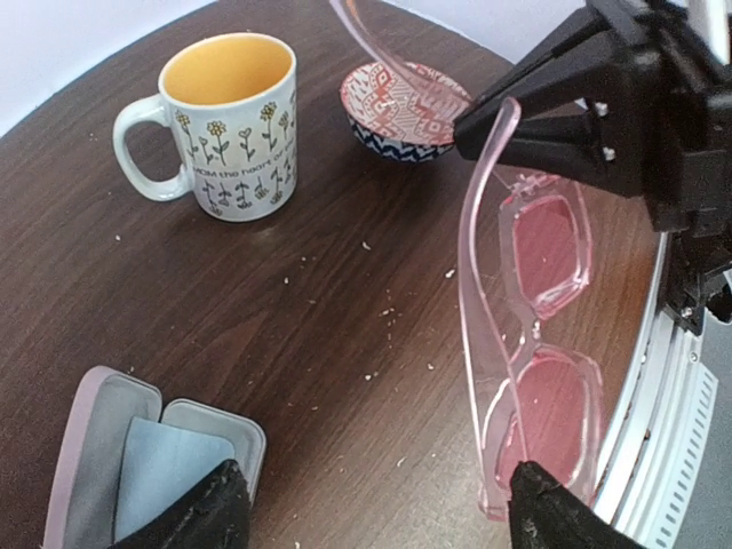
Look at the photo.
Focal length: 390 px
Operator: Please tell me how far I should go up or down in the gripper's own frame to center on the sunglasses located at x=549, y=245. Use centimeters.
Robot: The gripper's vertical error to the sunglasses located at x=549, y=245, expressed in its own frame, is 4.0 centimeters up.
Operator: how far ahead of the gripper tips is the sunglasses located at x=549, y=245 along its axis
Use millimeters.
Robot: Around 82 millimeters to go.
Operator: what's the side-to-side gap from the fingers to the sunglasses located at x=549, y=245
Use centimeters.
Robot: 7.1 centimeters to the right to line up with the sunglasses located at x=549, y=245.
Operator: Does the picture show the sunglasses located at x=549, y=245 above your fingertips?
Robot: Yes.
